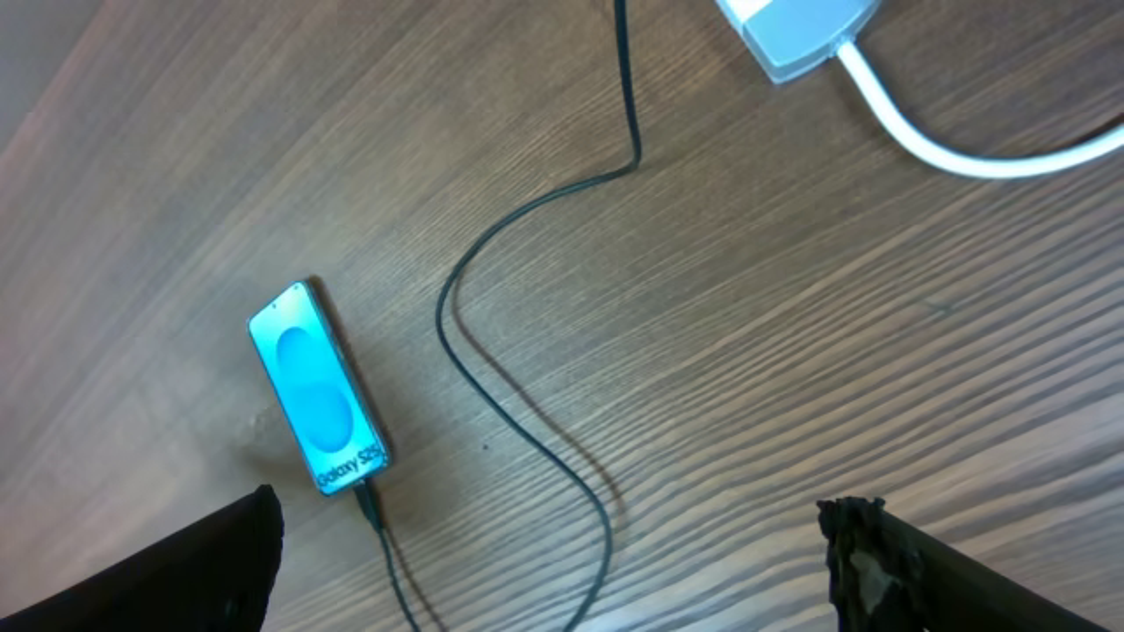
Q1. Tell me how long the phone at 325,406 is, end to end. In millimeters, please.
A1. Roughly 144 mm.

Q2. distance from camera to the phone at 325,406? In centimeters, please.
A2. The phone at 325,406 sits about 39.7 cm away.

